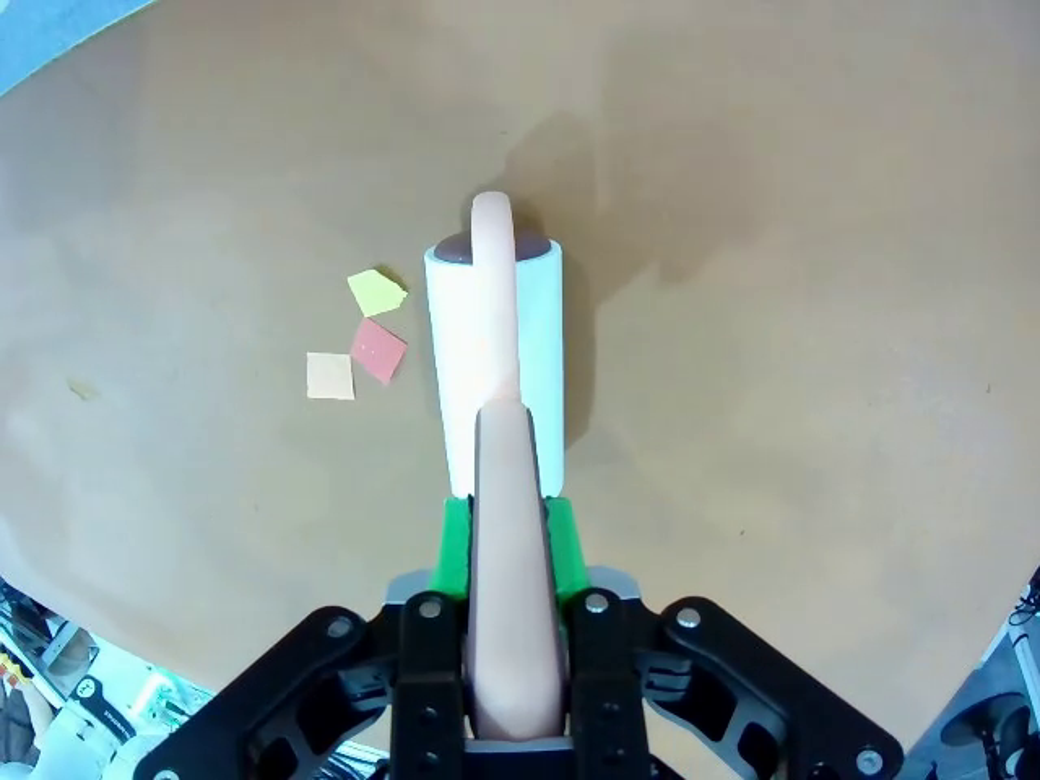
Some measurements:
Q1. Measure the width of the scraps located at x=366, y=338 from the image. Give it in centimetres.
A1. about 2.6 centimetres

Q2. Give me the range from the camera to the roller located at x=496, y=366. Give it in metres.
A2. about 0.191 metres

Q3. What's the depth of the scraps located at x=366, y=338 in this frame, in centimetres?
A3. about 26.8 centimetres

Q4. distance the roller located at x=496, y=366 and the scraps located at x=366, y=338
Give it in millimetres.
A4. about 102 millimetres

